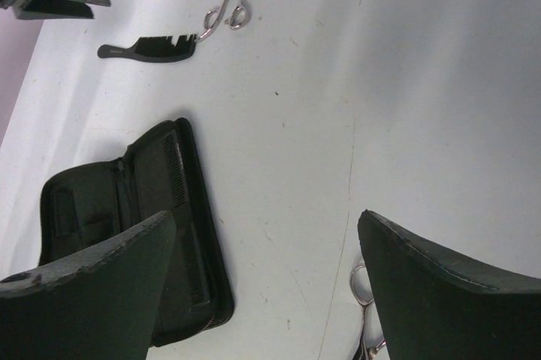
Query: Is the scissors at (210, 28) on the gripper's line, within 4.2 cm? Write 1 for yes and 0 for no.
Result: 0
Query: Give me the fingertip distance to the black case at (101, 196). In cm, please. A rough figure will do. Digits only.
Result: 30
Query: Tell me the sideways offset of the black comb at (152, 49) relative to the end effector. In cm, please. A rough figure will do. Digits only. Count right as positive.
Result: -15
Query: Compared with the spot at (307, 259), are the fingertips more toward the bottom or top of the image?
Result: top
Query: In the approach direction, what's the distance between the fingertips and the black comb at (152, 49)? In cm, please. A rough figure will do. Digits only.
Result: 32
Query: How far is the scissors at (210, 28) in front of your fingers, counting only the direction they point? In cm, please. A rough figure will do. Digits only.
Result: 29
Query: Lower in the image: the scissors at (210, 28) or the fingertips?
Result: the fingertips
